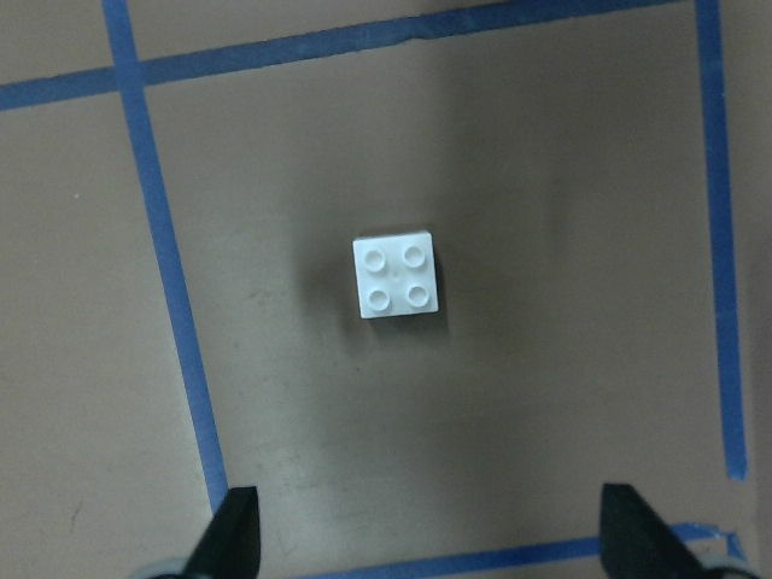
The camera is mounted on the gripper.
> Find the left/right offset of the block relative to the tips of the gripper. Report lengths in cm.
left by 1.0
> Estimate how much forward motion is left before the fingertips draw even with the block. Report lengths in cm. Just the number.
7.1
